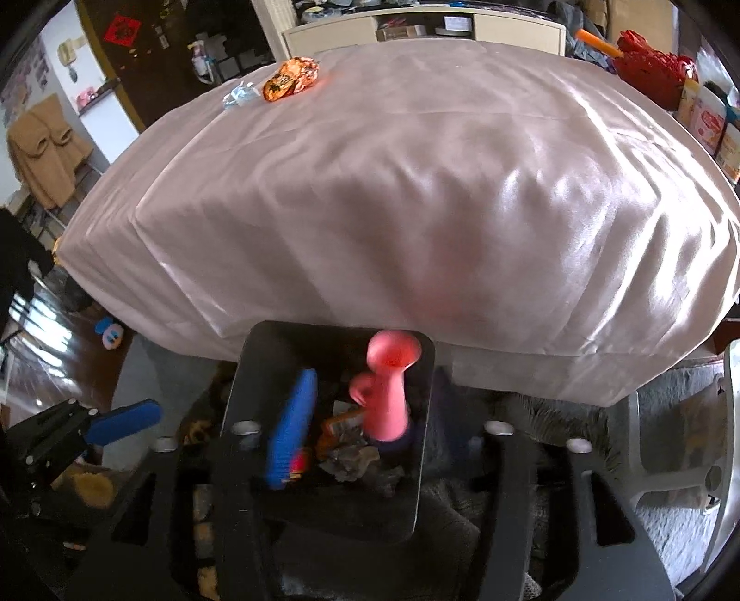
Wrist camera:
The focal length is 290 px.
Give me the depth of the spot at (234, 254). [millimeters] The spot at (234, 254) sits about 206 mm away.
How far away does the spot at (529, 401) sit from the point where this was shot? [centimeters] That's 39.2 cm.
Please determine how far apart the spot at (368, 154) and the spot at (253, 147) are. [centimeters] Roughly 10.5 cm in a straight line.
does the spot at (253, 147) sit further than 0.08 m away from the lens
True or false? True.
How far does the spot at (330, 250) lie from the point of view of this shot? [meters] 0.186 m, roughly.
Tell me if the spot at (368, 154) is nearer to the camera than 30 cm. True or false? True.
